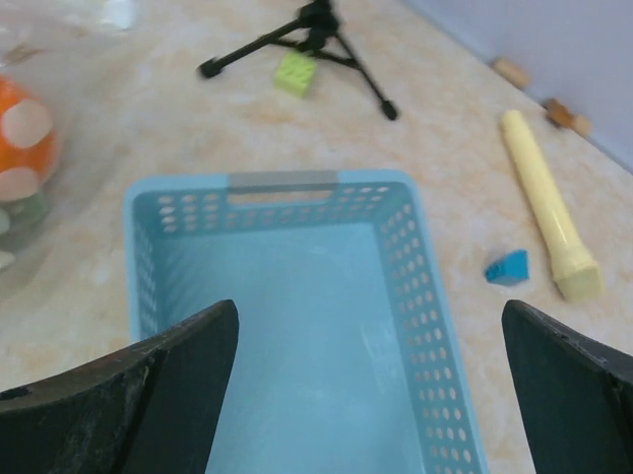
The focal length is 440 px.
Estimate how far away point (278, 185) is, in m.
0.32
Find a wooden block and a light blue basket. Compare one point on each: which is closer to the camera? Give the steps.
Wooden block: at (506, 68), depth ~ 58.1 cm
Light blue basket: at (302, 244), depth ~ 39.6 cm
Compare the depths: 39.6 < 58.1
Closer: light blue basket
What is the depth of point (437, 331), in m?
0.34
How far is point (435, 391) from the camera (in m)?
0.35
